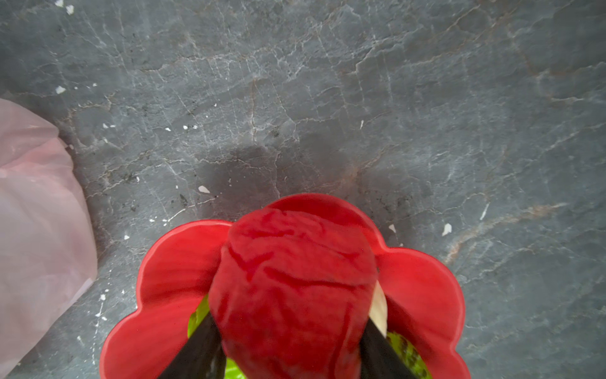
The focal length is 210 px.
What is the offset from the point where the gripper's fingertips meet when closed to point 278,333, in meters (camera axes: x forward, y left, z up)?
(-0.028, 0.003, 0.008)

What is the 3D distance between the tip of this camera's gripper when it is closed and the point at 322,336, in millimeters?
31

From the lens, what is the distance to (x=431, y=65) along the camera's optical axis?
0.159 m

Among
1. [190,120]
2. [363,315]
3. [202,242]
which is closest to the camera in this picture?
[363,315]

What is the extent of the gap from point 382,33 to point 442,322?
7.74 inches

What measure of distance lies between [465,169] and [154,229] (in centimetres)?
26.3

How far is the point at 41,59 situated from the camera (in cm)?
15.4

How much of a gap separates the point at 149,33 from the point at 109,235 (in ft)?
0.501

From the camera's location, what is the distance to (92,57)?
155mm

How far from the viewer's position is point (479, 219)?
18.2cm

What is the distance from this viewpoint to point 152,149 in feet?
0.548

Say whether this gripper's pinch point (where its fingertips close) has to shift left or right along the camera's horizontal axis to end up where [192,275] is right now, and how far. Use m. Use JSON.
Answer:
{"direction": "left", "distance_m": 0.071}

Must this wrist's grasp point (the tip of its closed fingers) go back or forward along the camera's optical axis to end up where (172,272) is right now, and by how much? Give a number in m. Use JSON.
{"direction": "forward", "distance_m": 0.048}

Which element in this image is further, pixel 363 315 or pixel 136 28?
pixel 136 28

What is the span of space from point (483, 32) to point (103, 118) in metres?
0.290

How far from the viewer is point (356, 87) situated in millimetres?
161

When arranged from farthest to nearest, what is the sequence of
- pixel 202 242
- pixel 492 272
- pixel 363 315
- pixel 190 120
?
pixel 492 272, pixel 190 120, pixel 202 242, pixel 363 315

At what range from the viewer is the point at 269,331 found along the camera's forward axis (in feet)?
0.220

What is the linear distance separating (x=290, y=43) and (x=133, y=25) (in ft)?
0.369

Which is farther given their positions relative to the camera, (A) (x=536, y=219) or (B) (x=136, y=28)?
(A) (x=536, y=219)

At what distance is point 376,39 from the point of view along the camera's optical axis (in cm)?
15.5

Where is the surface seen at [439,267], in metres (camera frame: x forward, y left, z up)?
(0.132, -0.093, -0.046)

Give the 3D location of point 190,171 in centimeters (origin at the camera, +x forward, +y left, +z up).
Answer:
(17.0, 8.0, 1.4)

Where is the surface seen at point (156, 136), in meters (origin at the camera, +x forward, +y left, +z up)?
(0.165, 0.104, 0.038)

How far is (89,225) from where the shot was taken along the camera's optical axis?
170 millimetres

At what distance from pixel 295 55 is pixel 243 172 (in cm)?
9.1

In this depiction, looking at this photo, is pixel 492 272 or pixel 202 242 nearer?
pixel 202 242
